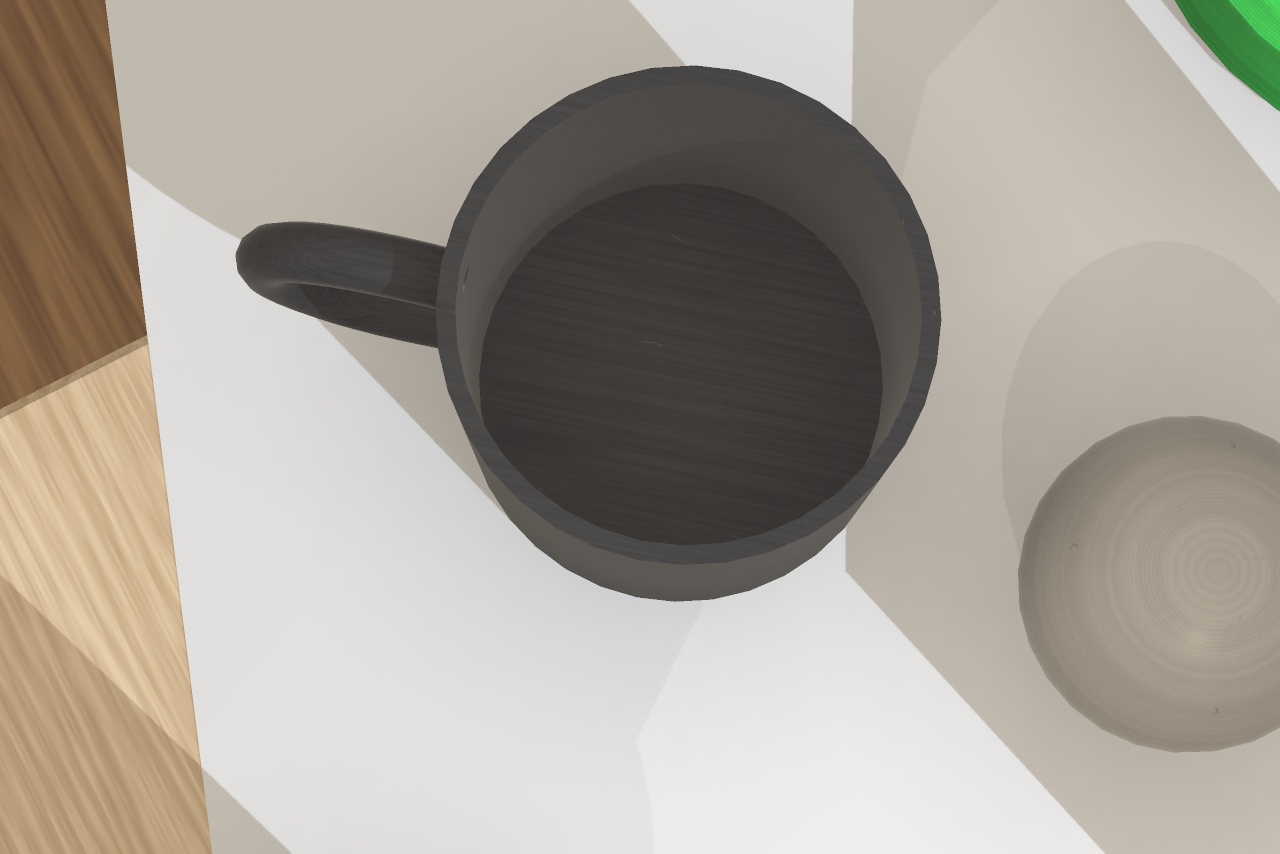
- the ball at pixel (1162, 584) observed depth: 0.512 meters
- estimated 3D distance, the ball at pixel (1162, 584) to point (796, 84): 0.123 meters
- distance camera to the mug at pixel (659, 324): 0.569 meters
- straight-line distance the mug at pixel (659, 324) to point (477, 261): 0.061 meters
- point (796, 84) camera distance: 0.579 meters
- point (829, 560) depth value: 0.568 meters
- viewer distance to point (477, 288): 0.530 meters
